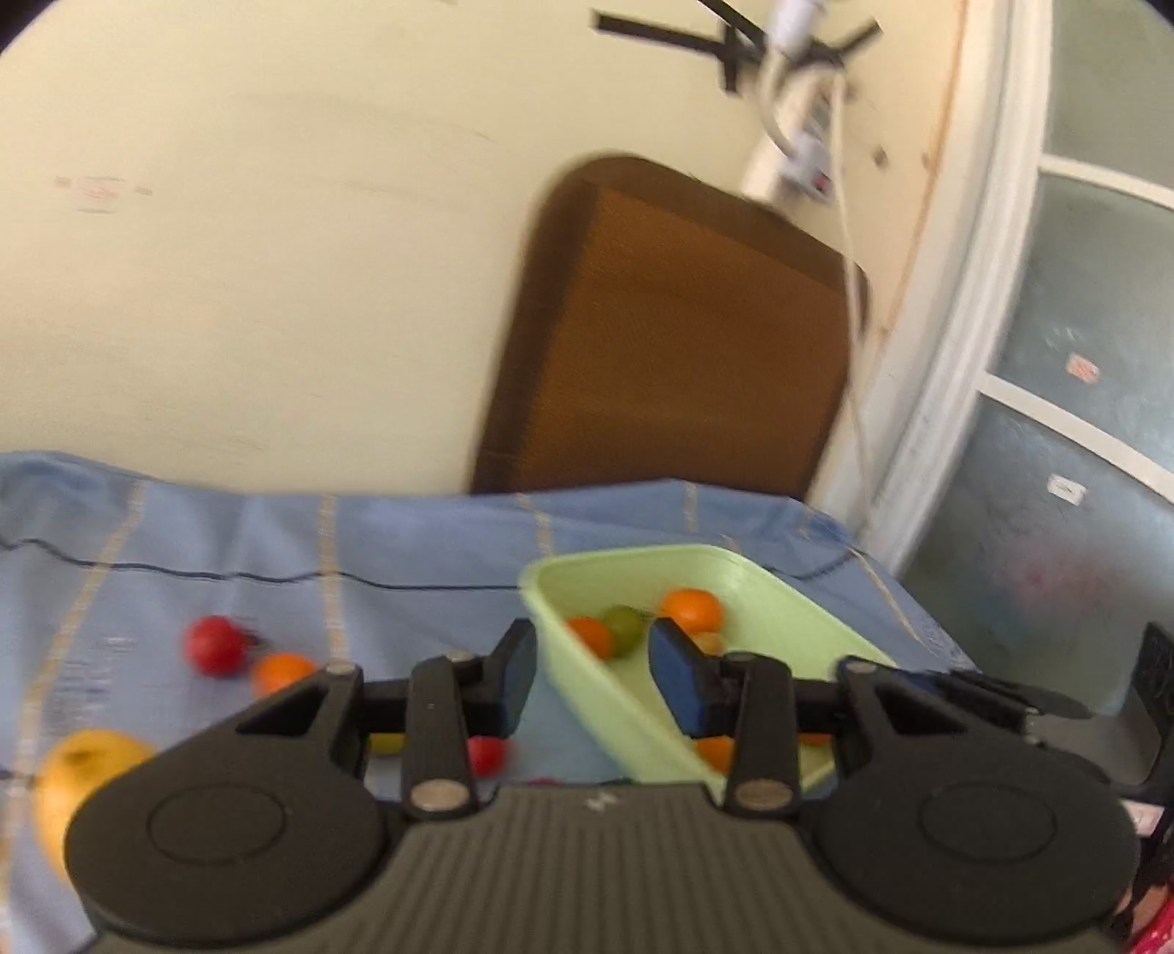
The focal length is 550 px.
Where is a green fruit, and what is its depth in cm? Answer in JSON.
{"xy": [625, 621], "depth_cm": 31.0}
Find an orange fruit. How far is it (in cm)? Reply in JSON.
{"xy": [695, 610], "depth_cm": 33.2}
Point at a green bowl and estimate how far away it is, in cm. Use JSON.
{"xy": [613, 697], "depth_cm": 20.9}
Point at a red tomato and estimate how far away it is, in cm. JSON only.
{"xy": [213, 641], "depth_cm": 20.1}
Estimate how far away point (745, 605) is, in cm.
36.0
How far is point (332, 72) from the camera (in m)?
0.241
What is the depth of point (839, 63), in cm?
32.0
